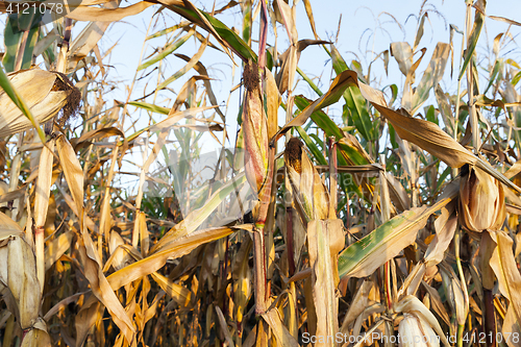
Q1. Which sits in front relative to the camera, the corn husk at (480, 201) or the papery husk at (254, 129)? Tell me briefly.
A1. The papery husk is closest.

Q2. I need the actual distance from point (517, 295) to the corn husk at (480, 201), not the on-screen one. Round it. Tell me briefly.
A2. Approximately 0.20 m.

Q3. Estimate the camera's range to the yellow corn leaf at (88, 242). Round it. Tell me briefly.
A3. Close to 0.77 m.

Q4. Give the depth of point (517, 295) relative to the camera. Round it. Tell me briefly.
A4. I'd estimate 0.79 m.

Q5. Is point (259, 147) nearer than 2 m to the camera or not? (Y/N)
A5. Y

